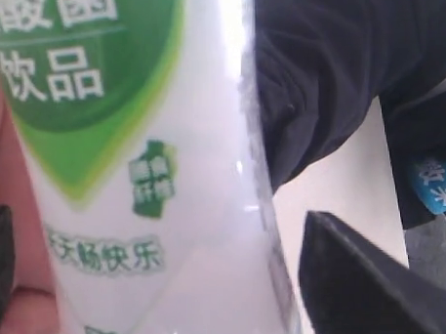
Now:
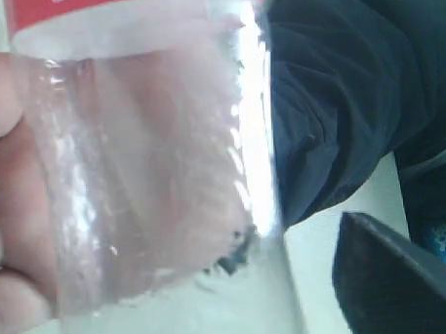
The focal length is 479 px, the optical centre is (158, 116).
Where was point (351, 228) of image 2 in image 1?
on the gripper
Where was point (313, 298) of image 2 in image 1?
hidden
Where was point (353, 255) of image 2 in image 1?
on the gripper
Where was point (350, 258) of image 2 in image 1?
on the gripper
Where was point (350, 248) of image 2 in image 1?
on the gripper
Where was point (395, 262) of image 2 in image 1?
on the gripper
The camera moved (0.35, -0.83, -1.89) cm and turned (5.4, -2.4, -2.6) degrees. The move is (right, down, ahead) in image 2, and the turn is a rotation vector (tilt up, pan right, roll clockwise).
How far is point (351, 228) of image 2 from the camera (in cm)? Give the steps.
Same point in image 1: it moves with the camera, so can't triangulate
Depth: about 11.2 cm
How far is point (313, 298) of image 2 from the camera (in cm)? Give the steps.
Same point in image 1: hidden, so can't triangulate
Depth: about 43.2 cm
